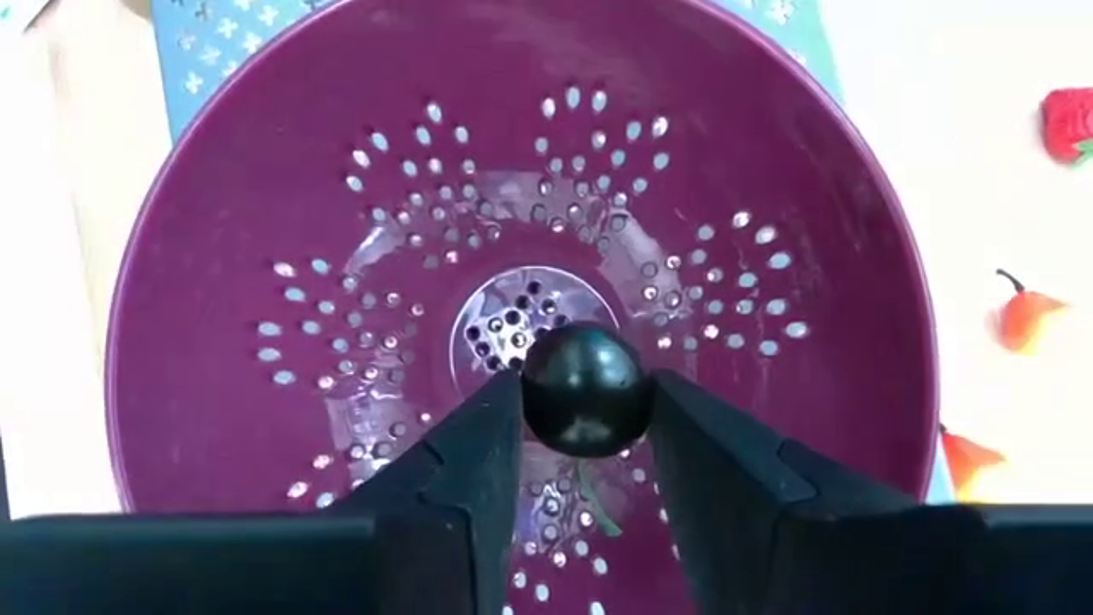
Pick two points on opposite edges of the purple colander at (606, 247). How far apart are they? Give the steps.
Physical span ≈ 14.9 cm
Endpoints: (124, 261), (913, 239)
Span in the image = sqrt((913 - 124)^2 + (261 - 239)^2) = 789 px
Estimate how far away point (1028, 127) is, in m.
0.273
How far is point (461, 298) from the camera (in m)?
0.158
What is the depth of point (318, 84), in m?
0.119
